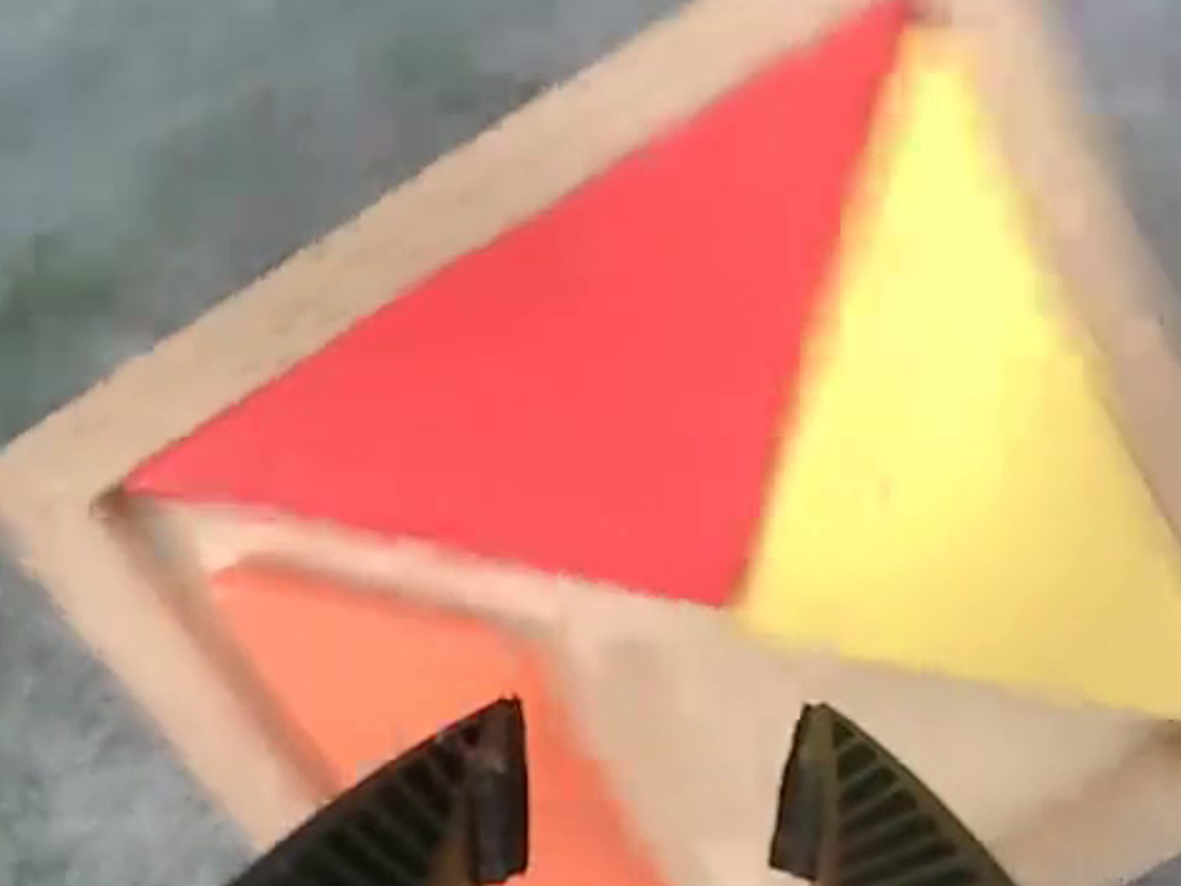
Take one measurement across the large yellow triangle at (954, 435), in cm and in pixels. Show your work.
True size ≈ 4.1 cm
Opposite edges: (766, 519), (1096, 373)
Size in the image = √((1096 - 766)² + (519 - 373)²) = 361 px
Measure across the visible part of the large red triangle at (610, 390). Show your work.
True size ≈ 4.9 cm
Opposite edges: (511, 230), (733, 588)
Size in the image = √((733 - 511)² + (588 - 230)²) = 421 px
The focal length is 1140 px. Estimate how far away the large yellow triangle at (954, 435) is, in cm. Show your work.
Depth = focal length × true size / size in the image = 1140 × 4.1 / 361 = 12.9 cm
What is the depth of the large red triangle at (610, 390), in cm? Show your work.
Depth = focal length × true size / size in the image = 1140 × 4.9 / 421 = 13.3 cm
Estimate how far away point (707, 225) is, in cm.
12.5
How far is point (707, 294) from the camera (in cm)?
12.7
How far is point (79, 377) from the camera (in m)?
0.134
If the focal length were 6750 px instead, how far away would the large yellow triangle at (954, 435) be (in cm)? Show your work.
Depth = focal length × true size / size in the image = 6750 × 4.1 / 361 = 76.7 cm
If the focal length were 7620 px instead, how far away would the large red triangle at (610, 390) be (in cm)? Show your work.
Depth = focal length × true size / size in the image = 7620 × 4.9 / 421 = 88.7 cm
